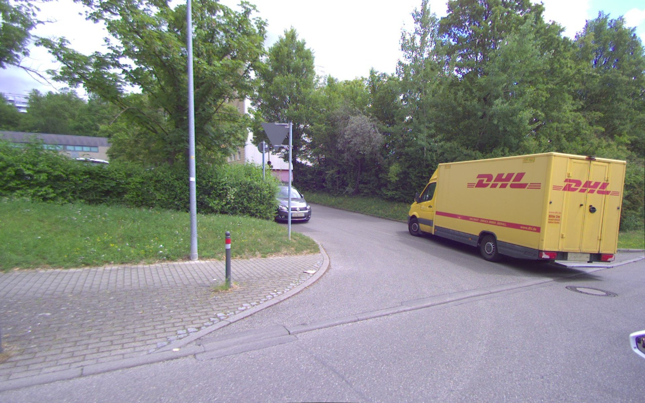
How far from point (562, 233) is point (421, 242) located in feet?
14.7

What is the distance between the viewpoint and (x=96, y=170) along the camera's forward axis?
9.29 meters

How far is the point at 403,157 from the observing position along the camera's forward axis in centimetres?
1929

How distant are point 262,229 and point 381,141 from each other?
1333 centimetres

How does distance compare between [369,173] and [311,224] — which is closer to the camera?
[311,224]

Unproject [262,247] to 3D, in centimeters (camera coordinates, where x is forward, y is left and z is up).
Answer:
(806, 152, -101)

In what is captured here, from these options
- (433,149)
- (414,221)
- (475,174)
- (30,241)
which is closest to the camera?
(30,241)

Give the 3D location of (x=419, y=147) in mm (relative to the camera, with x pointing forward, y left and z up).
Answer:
(18850, -5390, 3081)

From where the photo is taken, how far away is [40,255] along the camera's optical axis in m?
6.00

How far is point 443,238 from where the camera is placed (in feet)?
40.0

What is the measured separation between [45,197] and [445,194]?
11.6 metres

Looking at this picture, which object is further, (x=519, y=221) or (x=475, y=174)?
(x=475, y=174)

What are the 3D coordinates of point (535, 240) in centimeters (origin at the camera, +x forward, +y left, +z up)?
(732, -466, -77)

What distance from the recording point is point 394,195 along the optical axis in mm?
19237

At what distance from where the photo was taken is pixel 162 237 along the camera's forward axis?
743cm

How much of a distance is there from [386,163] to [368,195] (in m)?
2.42

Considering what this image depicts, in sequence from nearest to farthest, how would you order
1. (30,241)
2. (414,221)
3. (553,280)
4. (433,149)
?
(30,241) < (553,280) < (414,221) < (433,149)

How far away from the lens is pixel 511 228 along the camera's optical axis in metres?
8.05

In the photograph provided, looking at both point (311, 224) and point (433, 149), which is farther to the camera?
point (433, 149)

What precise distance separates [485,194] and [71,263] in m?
9.51

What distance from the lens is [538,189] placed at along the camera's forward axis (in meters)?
7.35

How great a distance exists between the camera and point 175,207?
10.6 m

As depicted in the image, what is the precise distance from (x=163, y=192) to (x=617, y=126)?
2445 centimetres
